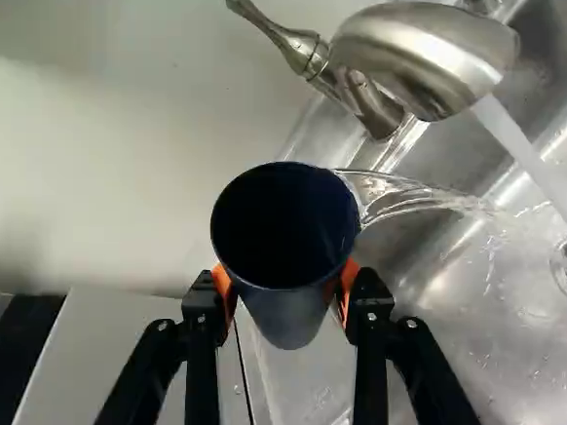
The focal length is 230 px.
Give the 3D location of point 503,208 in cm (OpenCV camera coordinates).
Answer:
(36.3, -0.7, 37.8)

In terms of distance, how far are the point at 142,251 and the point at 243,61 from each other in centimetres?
39.2

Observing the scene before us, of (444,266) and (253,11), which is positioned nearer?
(253,11)

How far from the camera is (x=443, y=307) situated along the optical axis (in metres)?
0.394

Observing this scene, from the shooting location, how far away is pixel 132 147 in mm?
366

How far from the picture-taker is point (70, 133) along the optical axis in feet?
1.090

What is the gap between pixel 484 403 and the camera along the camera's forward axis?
0.309 m

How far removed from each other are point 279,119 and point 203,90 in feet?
0.423

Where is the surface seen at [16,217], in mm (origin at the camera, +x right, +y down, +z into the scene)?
(-430, 9, 365)

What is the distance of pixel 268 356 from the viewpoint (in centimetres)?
42.0

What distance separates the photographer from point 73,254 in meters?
0.427

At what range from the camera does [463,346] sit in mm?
356

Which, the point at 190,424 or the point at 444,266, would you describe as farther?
the point at 444,266

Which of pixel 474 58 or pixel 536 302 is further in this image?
pixel 536 302

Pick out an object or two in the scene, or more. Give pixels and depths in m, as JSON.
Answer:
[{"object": "running faucet", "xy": [422, 57], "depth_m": 0.117}]

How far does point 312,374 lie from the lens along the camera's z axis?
0.328 meters

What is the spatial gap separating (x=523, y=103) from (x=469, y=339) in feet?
1.197

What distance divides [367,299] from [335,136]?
359 mm
